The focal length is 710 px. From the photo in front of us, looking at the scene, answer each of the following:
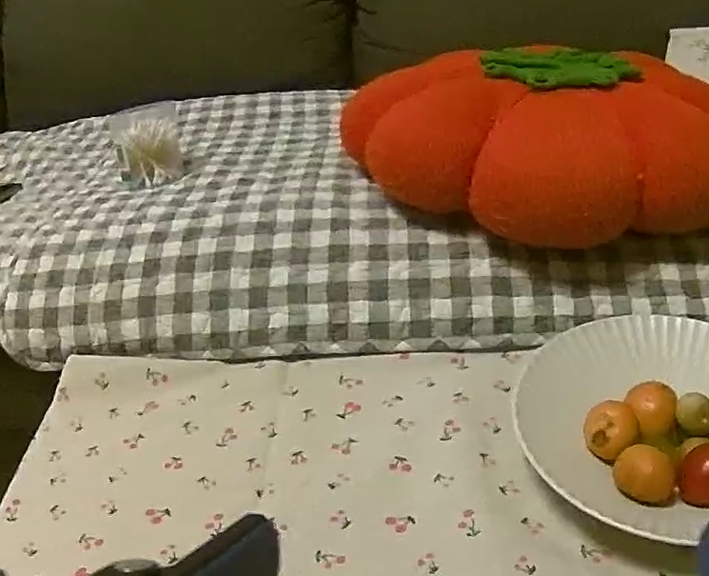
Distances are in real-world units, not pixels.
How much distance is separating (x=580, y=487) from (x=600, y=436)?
4.4cm

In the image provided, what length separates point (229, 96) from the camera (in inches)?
36.40

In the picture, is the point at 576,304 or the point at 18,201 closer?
the point at 576,304

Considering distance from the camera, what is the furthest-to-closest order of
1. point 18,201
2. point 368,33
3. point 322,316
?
1. point 368,33
2. point 18,201
3. point 322,316

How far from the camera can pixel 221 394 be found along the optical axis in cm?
50.8

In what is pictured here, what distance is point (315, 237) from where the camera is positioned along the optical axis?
1.841ft

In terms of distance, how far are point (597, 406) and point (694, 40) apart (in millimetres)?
618

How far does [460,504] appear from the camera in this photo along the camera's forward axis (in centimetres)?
39.2

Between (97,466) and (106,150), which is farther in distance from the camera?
(106,150)

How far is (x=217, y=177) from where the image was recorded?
0.680 m

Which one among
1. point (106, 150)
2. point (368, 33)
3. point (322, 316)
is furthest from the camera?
point (368, 33)

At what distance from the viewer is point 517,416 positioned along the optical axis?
1.318 feet

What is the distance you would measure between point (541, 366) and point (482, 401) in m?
0.050

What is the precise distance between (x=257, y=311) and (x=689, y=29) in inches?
26.40

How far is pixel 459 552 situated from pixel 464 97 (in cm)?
34.9

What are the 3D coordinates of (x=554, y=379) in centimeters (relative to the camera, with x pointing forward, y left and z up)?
(44.1, -12.8, -5.8)

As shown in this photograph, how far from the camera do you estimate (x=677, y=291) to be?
0.511 metres

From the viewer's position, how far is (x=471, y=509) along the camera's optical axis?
1.267 feet

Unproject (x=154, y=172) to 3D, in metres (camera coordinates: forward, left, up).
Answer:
(0.698, 0.206, 0.118)

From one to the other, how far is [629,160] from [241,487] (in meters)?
0.357

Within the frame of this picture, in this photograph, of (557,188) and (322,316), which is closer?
(557,188)

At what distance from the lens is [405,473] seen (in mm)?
425

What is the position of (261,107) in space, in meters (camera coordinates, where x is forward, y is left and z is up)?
(0.892, 0.125, 0.233)
